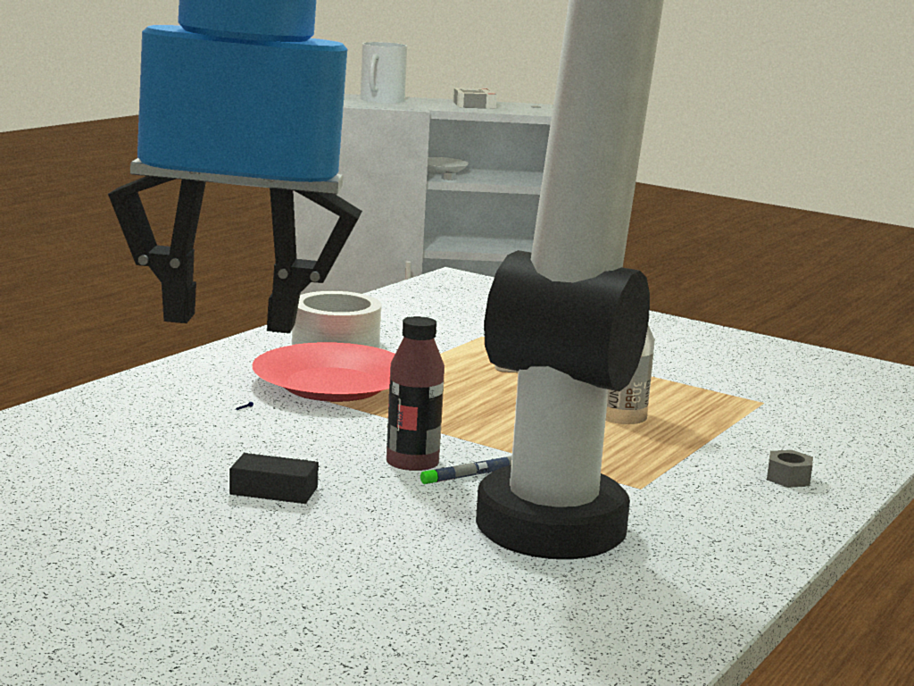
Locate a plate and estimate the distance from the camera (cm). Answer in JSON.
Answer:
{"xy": [327, 370], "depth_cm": 153.7}

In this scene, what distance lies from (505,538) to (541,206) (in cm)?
26.0

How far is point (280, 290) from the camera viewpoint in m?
0.69

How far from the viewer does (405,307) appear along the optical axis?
1.80 meters

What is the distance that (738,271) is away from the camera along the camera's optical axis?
4798 millimetres

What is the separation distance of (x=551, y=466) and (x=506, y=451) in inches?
8.45

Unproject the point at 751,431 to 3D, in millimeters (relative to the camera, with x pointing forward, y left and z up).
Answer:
(1442, -292, -88)

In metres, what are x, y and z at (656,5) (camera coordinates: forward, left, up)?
(1.090, -0.149, 0.252)

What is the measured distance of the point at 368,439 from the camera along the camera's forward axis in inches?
53.67

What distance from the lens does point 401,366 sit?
127.3cm

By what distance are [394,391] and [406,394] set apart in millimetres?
14

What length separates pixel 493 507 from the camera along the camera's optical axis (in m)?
1.15

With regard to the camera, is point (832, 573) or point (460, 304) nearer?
point (832, 573)

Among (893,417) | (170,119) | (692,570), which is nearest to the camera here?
(170,119)

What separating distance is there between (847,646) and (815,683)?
0.493 ft

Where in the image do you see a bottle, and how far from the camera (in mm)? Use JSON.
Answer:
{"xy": [415, 397], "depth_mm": 1274}

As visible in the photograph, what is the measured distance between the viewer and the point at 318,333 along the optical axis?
5.212 ft

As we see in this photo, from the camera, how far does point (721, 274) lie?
4.74 metres

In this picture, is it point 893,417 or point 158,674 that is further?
point 893,417
